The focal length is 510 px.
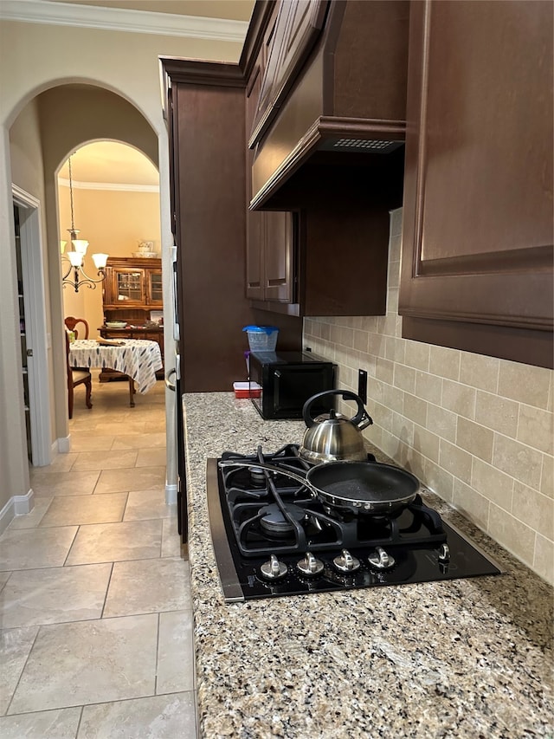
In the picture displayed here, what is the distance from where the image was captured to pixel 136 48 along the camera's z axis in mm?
3135

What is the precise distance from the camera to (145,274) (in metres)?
8.46

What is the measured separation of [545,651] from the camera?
0.77 meters

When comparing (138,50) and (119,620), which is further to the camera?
(138,50)

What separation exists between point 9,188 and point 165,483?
227cm

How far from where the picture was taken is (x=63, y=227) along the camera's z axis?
8.57 metres

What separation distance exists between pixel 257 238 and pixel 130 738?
6.58 ft

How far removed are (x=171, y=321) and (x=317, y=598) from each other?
264 cm

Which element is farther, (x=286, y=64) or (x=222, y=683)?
(x=286, y=64)

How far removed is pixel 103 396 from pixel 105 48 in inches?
182

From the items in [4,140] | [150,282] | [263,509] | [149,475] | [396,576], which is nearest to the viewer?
[396,576]

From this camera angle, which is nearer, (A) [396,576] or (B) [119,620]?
(A) [396,576]

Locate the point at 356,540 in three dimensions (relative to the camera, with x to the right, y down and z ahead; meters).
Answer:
(0.16, 0.35, 1.04)

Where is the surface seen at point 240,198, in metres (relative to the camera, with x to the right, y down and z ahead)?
(-0.19, -0.90, 2.66)

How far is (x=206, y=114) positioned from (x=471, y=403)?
6.91ft

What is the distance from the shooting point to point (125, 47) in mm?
3121

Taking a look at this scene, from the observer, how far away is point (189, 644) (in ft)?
7.05

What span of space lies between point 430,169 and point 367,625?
2.38 feet

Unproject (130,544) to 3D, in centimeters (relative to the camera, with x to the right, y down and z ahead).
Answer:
(-87, 103, 299)

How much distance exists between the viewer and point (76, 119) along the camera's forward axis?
4.25 metres

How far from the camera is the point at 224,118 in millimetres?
2570

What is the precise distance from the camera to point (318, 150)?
1.02 m

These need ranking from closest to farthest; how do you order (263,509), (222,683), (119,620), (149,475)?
(222,683) → (263,509) → (119,620) → (149,475)
